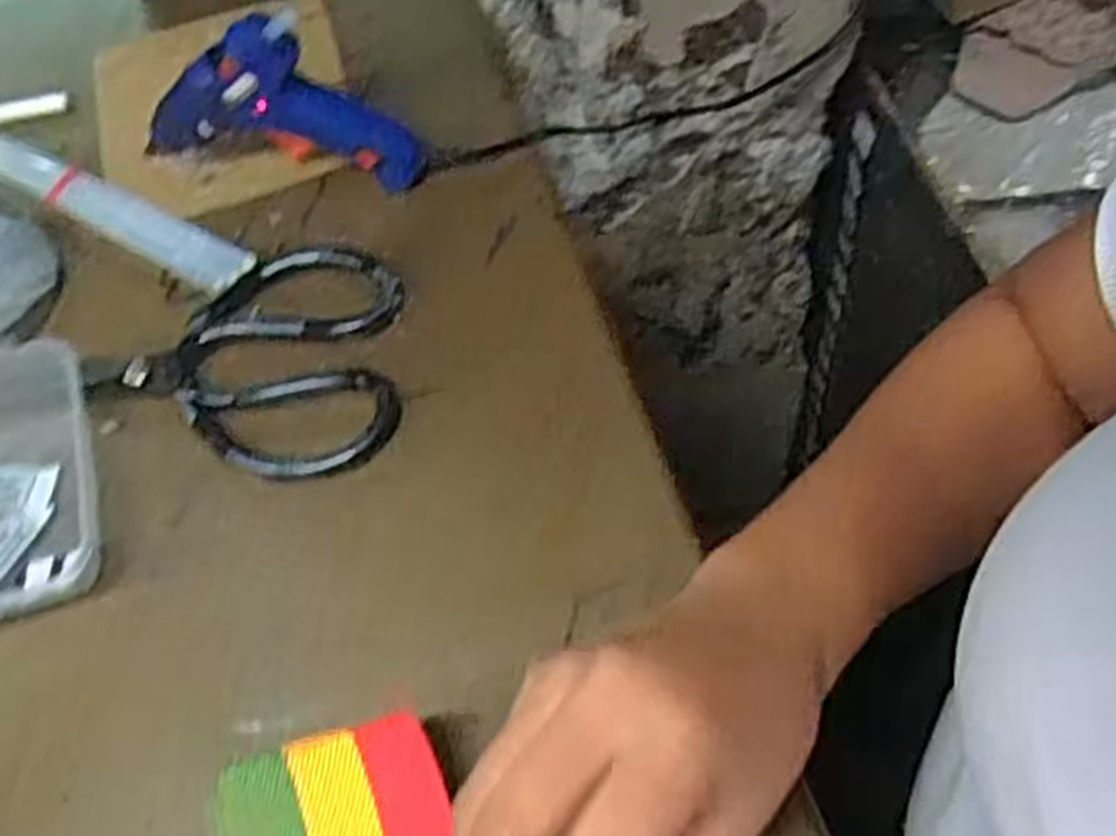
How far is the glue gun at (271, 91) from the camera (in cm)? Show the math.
Edges: (151, 117), (429, 160)
Physical size ~ 13.2 cm
Size in the image = sqrt((429 - 151)**2 + (160 - 117)**2) = 281 px
Focal length ~ 1120 px
Distance = focal length * physical size / size in the image = 1120 * 13.2 / 281 = 52.6 cm
